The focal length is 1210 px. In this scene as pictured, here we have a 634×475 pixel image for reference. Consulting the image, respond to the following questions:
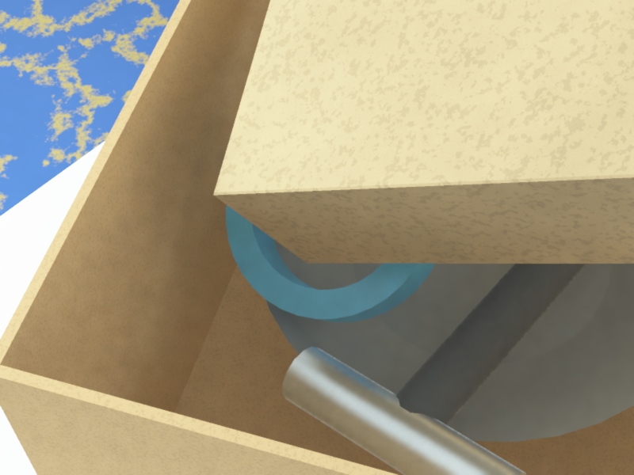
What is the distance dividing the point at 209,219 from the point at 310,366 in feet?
0.464

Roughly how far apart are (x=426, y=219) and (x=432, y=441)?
0.099 meters

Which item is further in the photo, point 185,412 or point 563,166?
point 185,412

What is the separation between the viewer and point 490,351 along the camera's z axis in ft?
1.738

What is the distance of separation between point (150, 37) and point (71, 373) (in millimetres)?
1601

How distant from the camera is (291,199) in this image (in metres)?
0.469

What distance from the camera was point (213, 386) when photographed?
0.670 m

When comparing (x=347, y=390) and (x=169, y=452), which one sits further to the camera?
(x=347, y=390)

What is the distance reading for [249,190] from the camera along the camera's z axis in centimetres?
47.4

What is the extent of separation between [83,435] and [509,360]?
0.225 m

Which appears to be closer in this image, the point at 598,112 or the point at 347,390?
the point at 598,112

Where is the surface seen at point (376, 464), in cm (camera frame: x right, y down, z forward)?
(3.1, 12.0, 64.0)

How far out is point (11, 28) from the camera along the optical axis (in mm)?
2067

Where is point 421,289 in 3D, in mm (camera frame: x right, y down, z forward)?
(52, 26, 610)

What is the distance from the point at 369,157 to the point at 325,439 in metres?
0.246

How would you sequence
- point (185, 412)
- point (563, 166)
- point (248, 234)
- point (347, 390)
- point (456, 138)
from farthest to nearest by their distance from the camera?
point (185, 412) → point (248, 234) → point (347, 390) → point (456, 138) → point (563, 166)

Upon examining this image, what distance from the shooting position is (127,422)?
427 mm

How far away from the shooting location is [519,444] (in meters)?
0.644

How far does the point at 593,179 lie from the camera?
0.391 m

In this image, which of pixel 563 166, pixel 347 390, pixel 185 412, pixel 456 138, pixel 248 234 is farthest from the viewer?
pixel 185 412

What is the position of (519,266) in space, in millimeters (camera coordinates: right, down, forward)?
(93, 13, 557)

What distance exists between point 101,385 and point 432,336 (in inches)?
6.40

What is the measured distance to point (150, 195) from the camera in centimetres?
54.4
